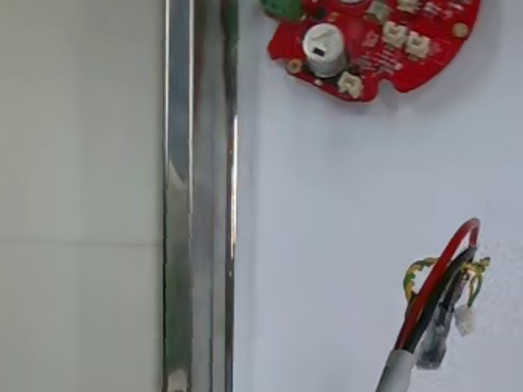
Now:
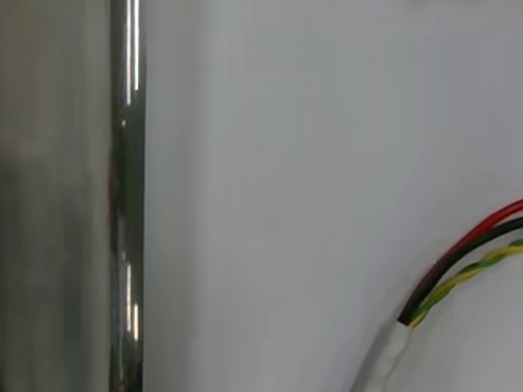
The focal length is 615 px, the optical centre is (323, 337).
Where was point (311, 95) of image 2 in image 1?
[301, 163]
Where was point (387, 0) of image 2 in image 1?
[328, 126]
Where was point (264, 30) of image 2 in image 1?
[282, 140]
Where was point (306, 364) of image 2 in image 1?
[306, 276]
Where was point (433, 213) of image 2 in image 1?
[355, 206]
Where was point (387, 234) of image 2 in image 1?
[337, 216]
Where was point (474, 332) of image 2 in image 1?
[379, 257]
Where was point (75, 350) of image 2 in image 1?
[210, 265]
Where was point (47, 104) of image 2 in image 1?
[206, 166]
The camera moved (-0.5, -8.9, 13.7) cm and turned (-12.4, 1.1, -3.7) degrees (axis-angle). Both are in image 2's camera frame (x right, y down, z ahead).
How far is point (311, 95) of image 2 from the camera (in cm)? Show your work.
Same point in image 1: (301, 163)
Lens distortion: small
Without the rotation = (301, 163) rotated by (12.4, -1.1, 3.7) degrees = (303, 6)
Parallax in y = 6 − 95 = -89 px
Pixels from centre = 6 − 337 = -331 px
Depth = (focal length × move down − pixels from centre × move ahead) ÷ parallax = (615 × (-8.9) − (-331) × 13.7) ÷ (-89) = (-5473.5 − (-4534.7)) ÷ (-89) = -938.8 ÷ (-89) = 10.5 cm
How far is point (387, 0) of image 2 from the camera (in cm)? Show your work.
Same point in image 1: (328, 126)
Lens distortion: small
Without the rotation = (328, 126) rotated by (12.4, -1.1, 3.7) degrees = (336, -37)
Parallax in x = 336 − 387 = -51 px
Pixels from centre = 336 − 323 = 13 px
Depth = (focal length × move right − pixels from centre × move ahead) ÷ parallax = (615 × (-0.5) − 13 × 13.7) ÷ (-51) = (-307.5 − 178.1) ÷ (-51) = -485.6 ÷ (-51) = 9.5 cm
